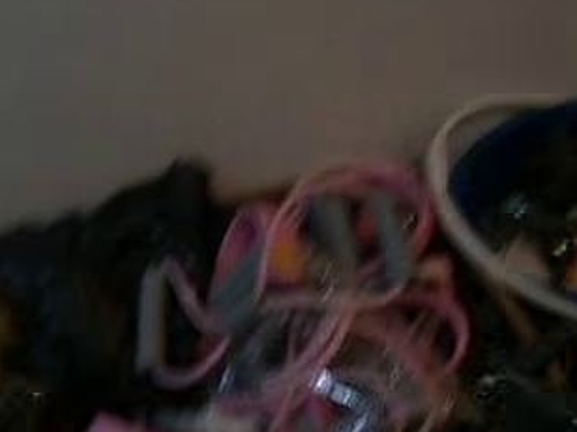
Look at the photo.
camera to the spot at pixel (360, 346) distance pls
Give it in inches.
27.6 inches.
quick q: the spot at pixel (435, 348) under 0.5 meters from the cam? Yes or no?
No.
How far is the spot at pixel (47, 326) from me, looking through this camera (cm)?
77.1 centimeters.
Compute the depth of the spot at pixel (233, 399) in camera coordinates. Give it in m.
0.706 meters.
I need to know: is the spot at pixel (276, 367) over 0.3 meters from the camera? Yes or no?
Yes.
